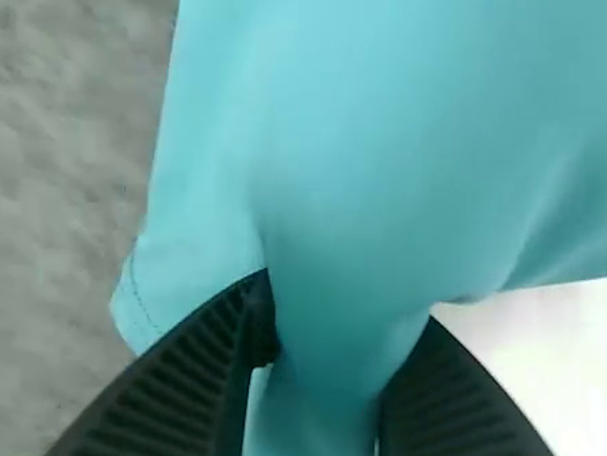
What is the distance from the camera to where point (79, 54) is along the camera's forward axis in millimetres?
221

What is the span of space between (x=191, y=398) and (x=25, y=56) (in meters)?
0.17

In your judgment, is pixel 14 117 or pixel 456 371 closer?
pixel 456 371

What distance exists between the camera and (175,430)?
90 millimetres

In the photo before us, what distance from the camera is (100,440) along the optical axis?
8.5 cm

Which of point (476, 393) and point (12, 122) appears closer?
point (476, 393)

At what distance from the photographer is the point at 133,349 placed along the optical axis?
24.8cm

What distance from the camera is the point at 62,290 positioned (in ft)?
0.80

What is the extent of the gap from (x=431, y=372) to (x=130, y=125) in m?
0.16

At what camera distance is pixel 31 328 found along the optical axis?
249 millimetres

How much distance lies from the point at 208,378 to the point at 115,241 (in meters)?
0.15

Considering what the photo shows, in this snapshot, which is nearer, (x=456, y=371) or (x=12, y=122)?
(x=456, y=371)

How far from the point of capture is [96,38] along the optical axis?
0.720ft

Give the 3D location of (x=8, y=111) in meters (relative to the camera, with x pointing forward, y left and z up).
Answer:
(0.225, 0.104, 0.042)

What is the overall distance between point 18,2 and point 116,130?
0.175 feet

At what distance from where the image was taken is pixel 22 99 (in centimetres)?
22.4

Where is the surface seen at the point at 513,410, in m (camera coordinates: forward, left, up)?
(0.091, -0.032, -0.027)

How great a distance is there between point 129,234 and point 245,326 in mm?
136

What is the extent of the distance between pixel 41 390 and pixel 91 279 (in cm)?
5.1

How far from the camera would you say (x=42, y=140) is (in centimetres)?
22.9

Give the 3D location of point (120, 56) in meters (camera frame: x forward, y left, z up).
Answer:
(0.221, 0.065, 0.061)
